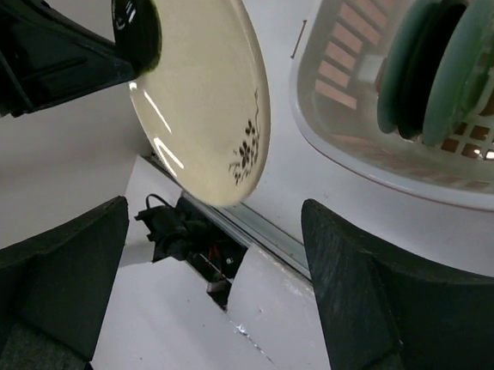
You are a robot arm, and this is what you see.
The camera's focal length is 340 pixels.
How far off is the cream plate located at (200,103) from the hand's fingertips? approximately 7.6 centimetres
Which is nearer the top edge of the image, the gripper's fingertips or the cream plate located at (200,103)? the cream plate located at (200,103)
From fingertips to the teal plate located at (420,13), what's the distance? approximately 28.7 centimetres
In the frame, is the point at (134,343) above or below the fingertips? below
